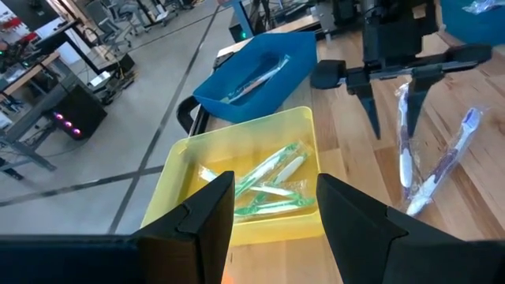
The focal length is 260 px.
Prompt: Is the yellow bin at (232, 148) more than 24 in from the gripper's fingertips in a straight line?
Response: no

Prompt: In the photo, does the toothbrush at (470, 122) sit to the right or to the left of the fingertips?
Response: right

